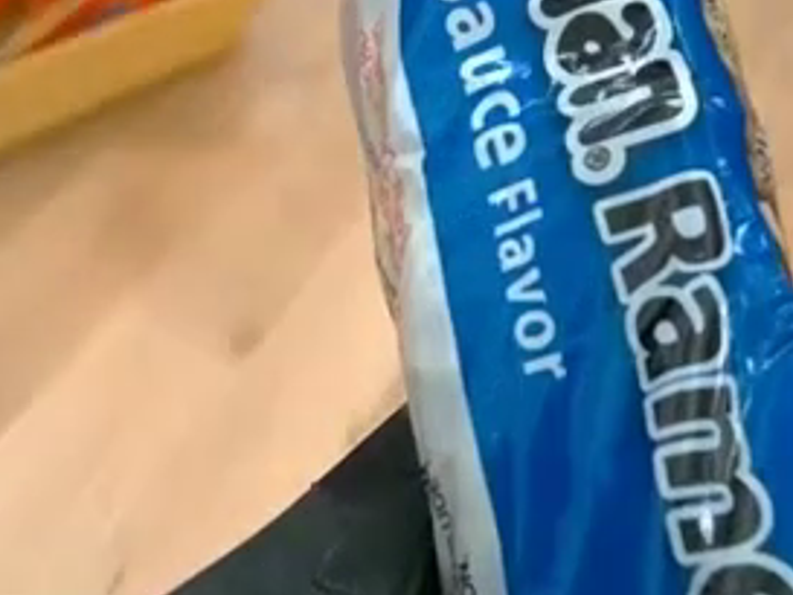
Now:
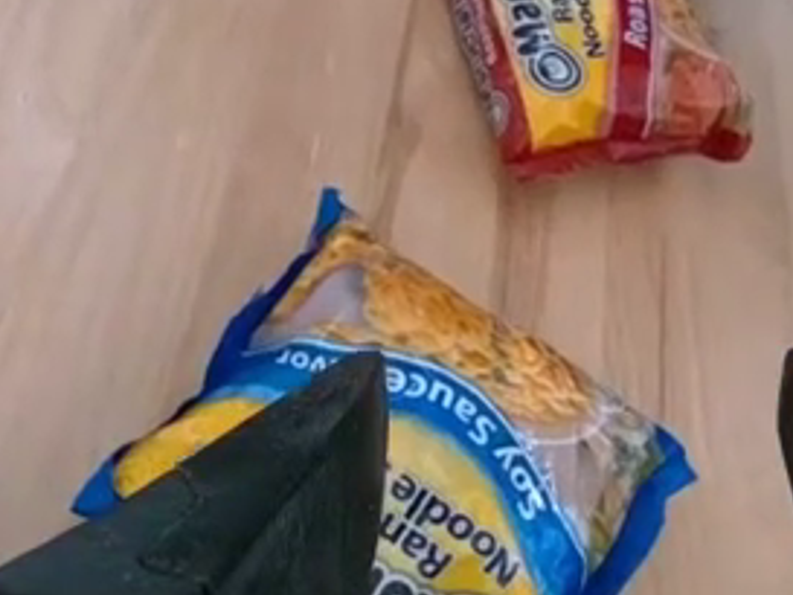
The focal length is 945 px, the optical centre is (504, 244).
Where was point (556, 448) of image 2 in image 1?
out of view
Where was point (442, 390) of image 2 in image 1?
out of view
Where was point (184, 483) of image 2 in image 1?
on the gripper
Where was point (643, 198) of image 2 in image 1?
out of view
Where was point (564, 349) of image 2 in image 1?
out of view
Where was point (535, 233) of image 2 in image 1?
out of view
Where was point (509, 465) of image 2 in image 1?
out of view
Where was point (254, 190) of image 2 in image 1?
out of view
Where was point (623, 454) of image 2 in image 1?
out of view
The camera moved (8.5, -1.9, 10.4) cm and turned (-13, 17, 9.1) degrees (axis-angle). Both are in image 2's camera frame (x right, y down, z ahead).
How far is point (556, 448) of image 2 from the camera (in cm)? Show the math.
Same point in image 1: out of view, so can't triangulate
Depth by eye ≈ 25.6 cm
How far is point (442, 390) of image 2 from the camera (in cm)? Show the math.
Same point in image 1: out of view, so can't triangulate
Depth by eye ≈ 24.5 cm
